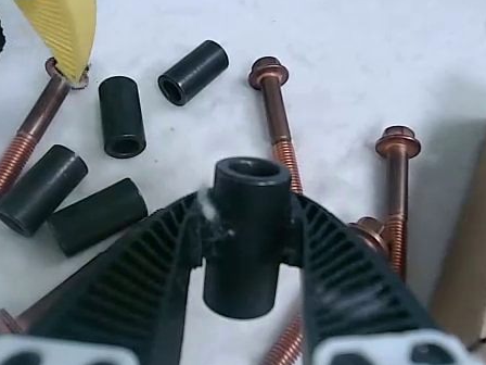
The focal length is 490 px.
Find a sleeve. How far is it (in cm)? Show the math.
Pixel: (247, 259)
Edges: (243, 319), (249, 158)
Apparent size = √((249 − 243)² + (319 − 158)²) = 161 px
Physical size ≈ 4.2 cm
Depth = focal length × physical size / apparent size = 490 × 4.2 / 161 = 12.8 cm
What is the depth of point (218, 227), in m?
0.122
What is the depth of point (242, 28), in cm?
27.3
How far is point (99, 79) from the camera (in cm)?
23.7
